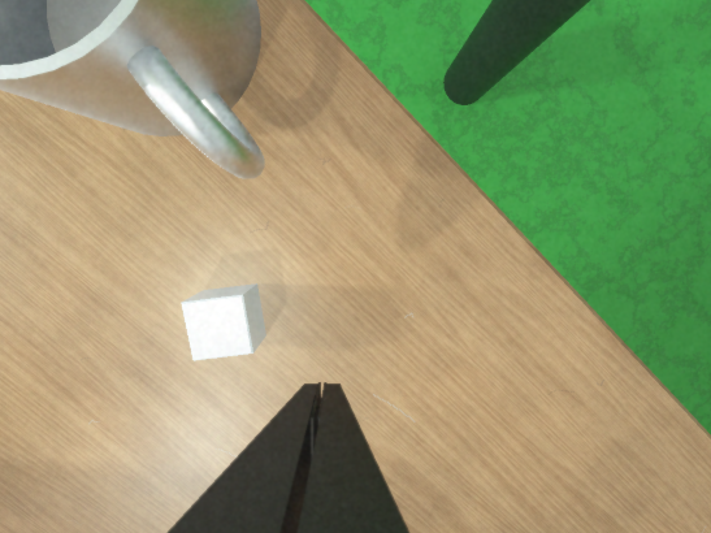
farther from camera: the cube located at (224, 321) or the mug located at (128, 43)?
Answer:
cube
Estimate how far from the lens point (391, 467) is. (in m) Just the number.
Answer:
0.209
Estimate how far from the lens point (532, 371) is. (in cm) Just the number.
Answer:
20.0
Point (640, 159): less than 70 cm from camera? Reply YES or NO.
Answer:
NO.
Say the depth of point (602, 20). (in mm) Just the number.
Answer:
854
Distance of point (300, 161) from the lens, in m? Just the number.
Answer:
0.187
